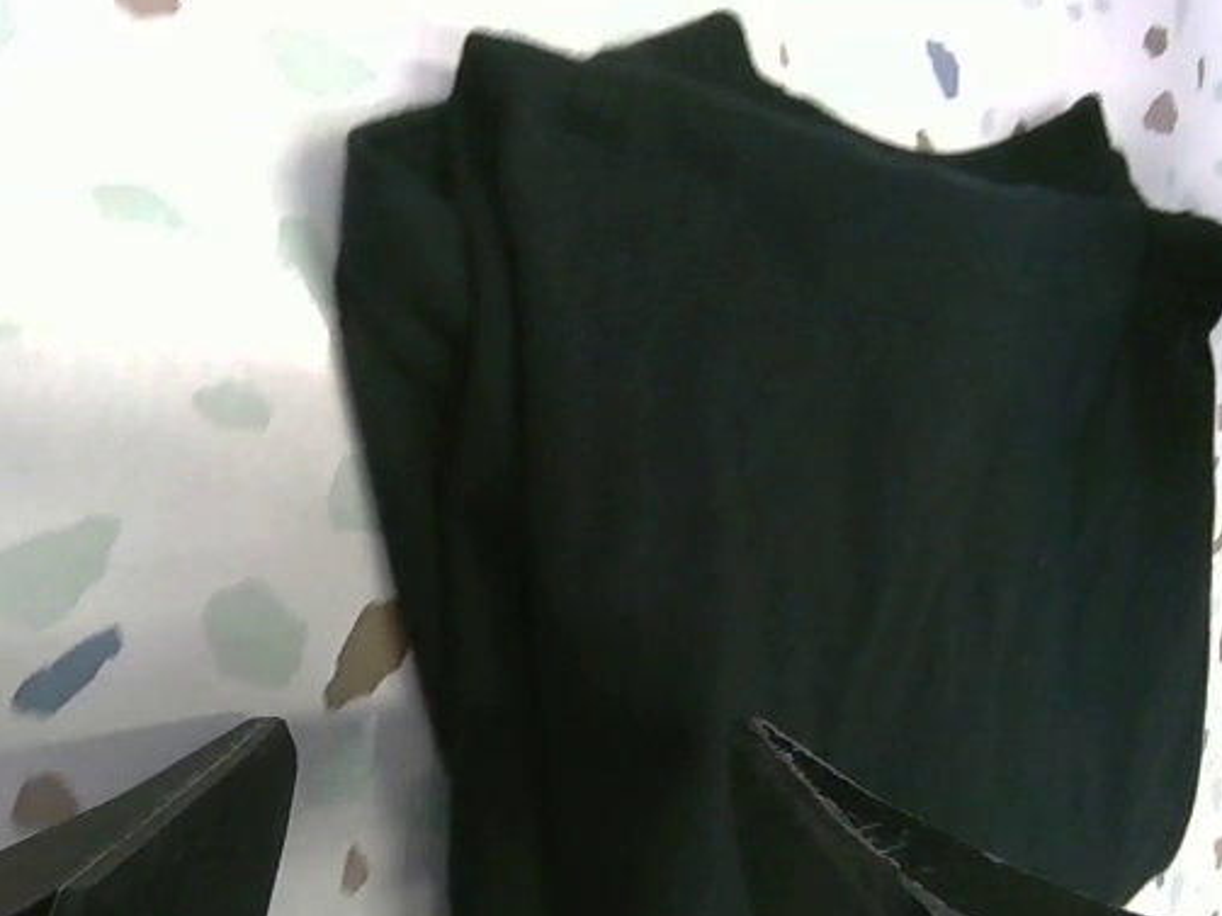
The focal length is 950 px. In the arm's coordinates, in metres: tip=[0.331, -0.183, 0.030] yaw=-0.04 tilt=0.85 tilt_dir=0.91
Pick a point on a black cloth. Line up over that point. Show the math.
Black cloth: at (781, 416)
Where the gripper would land: (458, 711)
Offset right in the image ~ 0.069 m
Offset up in the image ~ 0.049 m
Image right, in the arm's axes = (cos(yaw), sin(yaw)) = (cos(-0.04), sin(-0.04)) = (0.999, -0.040)
Image up, in the arm's axes = (-sin(yaw), cos(yaw)) = (0.040, 0.999)
Move = offset right * image right + offset up * image up = 0.069 * (0.999, -0.040) + 0.049 * (0.040, 0.999) = (0.071, 0.046) m
Goal = tip + move = (0.331, -0.183) + (0.071, 0.046) = (0.402, -0.137) m
Distance to move = sqrt(0.071**2 + 0.046**2) = 0.085 m
Lined up already (within 0.02 m)? 0.085 >= 0.02, so no
